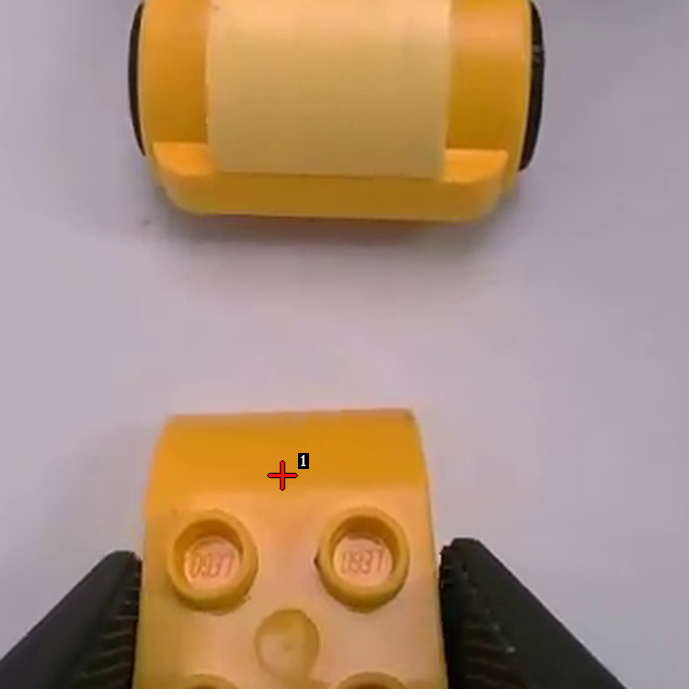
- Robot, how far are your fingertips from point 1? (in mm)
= 14
